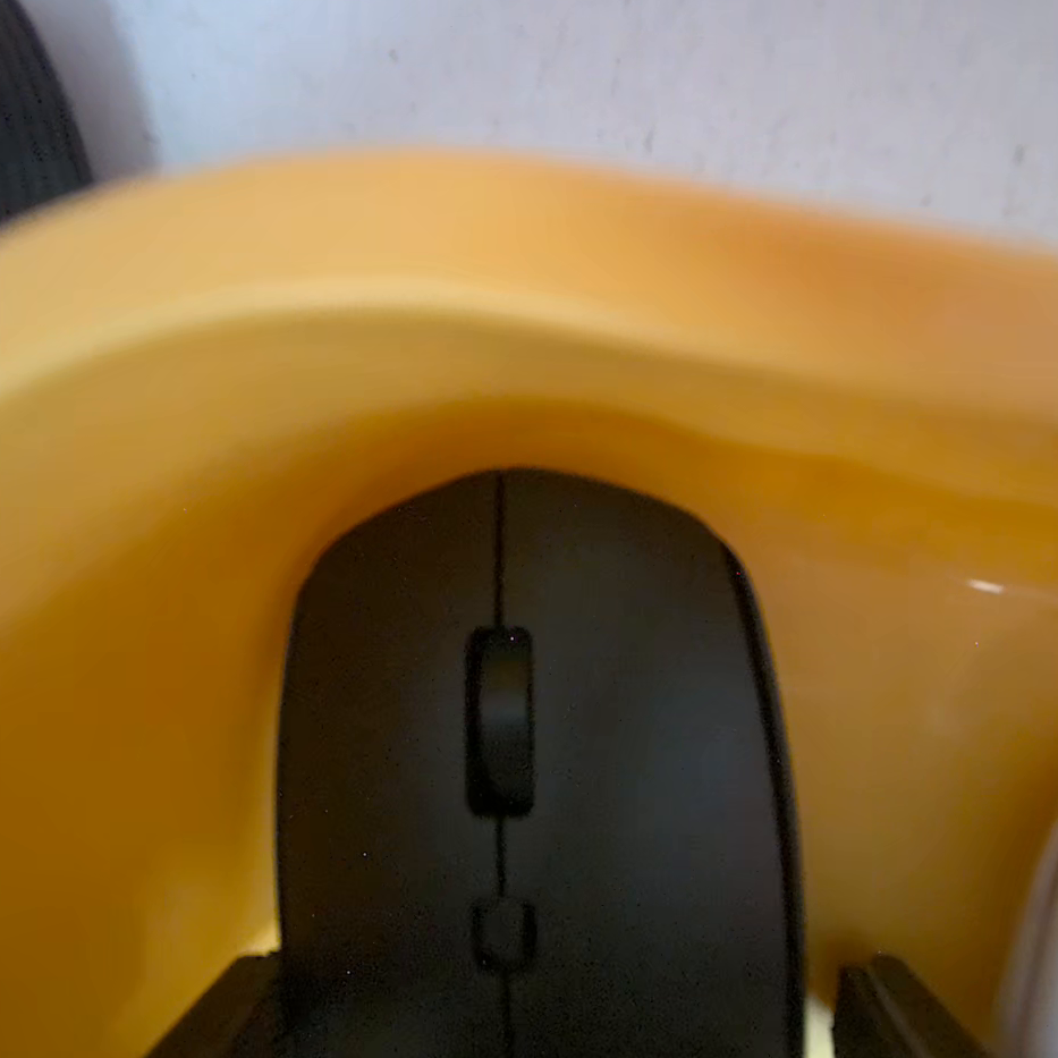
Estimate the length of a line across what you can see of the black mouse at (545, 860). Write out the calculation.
True span: about 5.5 cm
Endpoints: (278, 860), (796, 860)
Span in pixels = 796 - 278 = 518 px
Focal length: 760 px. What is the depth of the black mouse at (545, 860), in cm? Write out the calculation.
Depth = focal length * true span / span in pixels = 760 * 5.5 / 518 = 8.1 cm
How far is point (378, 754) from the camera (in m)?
0.081
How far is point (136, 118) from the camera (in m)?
0.097
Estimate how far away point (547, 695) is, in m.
0.078
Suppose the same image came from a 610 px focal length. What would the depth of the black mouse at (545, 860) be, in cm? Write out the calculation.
Depth = focal length * true span / span in pixels = 610 * 5.5 / 518 = 6.5 cm
